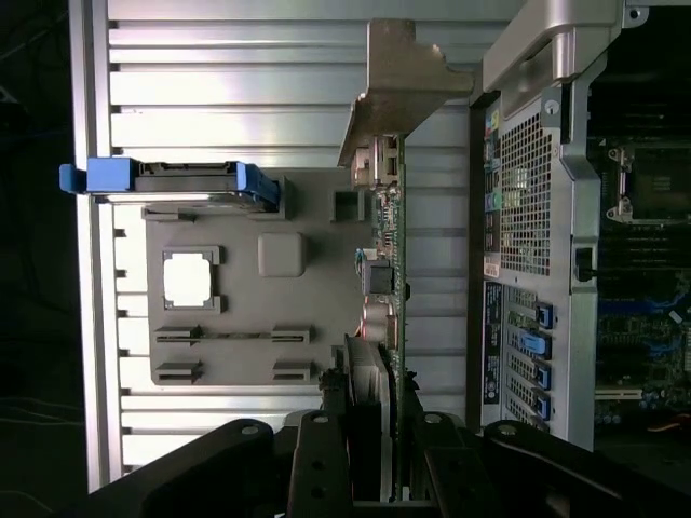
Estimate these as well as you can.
nearer the camera, the spot at pixel x=355, y=401 or the spot at pixel x=110, y=451 = the spot at pixel x=355, y=401
the spot at pixel x=315, y=106 depth estimate = 0.411 meters
the spot at pixel x=287, y=48 distance from lens = 0.407 meters
measured depth of the spot at pixel x=245, y=494 = 0.096 meters
depth to the spot at pixel x=590, y=151 = 0.393 meters
viewer distance to the spot at pixel x=159, y=409 = 0.431 meters
